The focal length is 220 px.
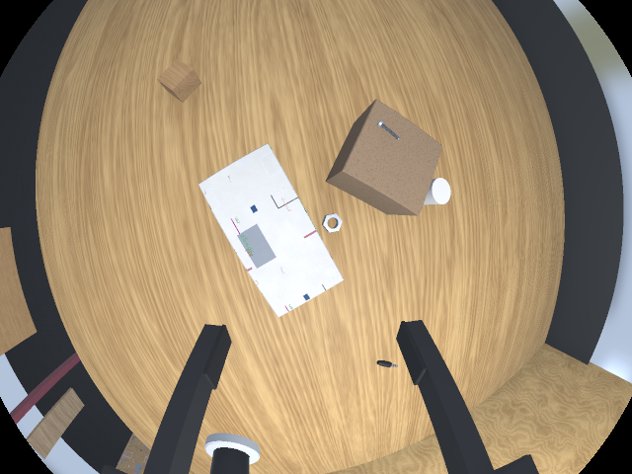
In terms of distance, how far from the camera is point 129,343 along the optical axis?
0.606 ft

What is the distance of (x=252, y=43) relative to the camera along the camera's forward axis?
17.3 centimetres

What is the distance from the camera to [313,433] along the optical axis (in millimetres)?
243

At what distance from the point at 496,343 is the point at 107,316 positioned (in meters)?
0.637

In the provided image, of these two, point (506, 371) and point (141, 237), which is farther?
point (506, 371)

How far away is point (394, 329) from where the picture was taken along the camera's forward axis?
0.238 metres

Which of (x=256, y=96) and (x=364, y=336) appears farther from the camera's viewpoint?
(x=364, y=336)

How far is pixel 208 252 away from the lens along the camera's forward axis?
194 mm

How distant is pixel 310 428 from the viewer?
240 millimetres

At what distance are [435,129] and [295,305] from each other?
0.255 meters

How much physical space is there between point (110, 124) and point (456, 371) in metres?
0.623

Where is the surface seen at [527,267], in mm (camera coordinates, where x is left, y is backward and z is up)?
(-416, -287, -59)

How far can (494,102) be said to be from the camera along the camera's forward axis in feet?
0.772

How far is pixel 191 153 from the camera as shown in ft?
0.590

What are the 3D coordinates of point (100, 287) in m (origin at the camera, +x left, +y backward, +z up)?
(0.264, -0.172, -0.062)

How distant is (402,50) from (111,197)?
15.67 inches

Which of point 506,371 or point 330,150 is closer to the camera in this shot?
point 330,150
